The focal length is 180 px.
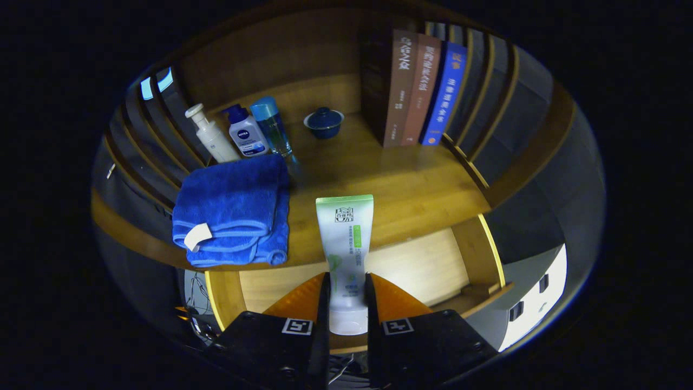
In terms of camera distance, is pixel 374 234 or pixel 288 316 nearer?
pixel 288 316

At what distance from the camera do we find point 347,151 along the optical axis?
0.31 m

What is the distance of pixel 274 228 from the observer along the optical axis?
20.5cm

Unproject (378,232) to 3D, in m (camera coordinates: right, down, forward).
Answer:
(0.036, 0.046, 0.232)

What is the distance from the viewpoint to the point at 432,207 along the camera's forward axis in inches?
9.74

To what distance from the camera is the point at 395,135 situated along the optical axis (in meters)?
0.28

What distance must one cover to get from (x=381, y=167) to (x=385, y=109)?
11.0 cm

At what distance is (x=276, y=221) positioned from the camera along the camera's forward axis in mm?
211

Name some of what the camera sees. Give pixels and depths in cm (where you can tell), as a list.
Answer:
- small blue lidded bowl (324,122): 28.6 cm
- clear blue bottle (273,124)
- open wooden drawer (433,266): 30.6 cm
- blue cap (235,114): 20.7 cm
- folded blue towel (233,208): 18.1 cm
- wooden countertop (412,184): 26.9 cm

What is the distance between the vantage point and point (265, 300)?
0.919 ft

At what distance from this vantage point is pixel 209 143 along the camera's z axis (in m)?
0.21

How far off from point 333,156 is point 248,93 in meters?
0.25

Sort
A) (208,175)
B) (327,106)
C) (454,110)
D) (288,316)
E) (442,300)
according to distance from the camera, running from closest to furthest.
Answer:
(288,316), (208,175), (454,110), (442,300), (327,106)

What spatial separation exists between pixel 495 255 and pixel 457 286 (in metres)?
0.12

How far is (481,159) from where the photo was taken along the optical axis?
64.0 centimetres

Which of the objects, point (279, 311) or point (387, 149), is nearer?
point (279, 311)

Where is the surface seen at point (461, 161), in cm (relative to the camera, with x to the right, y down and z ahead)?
(21.1, -8.9, 28.5)

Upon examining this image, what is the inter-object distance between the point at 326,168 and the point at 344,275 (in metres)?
0.21
